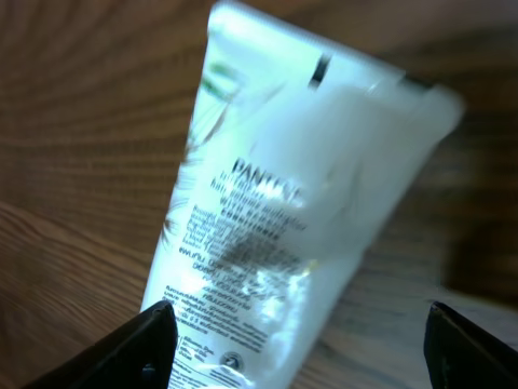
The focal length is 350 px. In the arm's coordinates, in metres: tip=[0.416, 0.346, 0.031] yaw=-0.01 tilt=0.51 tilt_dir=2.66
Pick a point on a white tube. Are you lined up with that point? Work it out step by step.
White tube: pixel (313, 141)
Going straight down, the gripper lands at: (327, 290)
Error right in the image ~ -0.001 m
Error up in the image ~ 0.048 m
Image right, in the arm's axes = (cos(yaw), sin(yaw)) = (cos(-0.01), sin(-0.01)) = (1.000, -0.010)
Image up, in the arm's axes = (-sin(yaw), cos(yaw)) = (0.010, 1.000)
Move = error right * image right + error up * image up = -0.001 * (1.000, -0.010) + 0.048 * (0.010, 1.000) = (-0.001, 0.048) m
Target = tip + move = (0.416, 0.346) + (-0.001, 0.048) = (0.415, 0.394) m
Distance to move = sqrt((-0.001)**2 + 0.048**2) = 0.048 m
Lined up (within 0.02 m)? 0.048 >= 0.02, so no
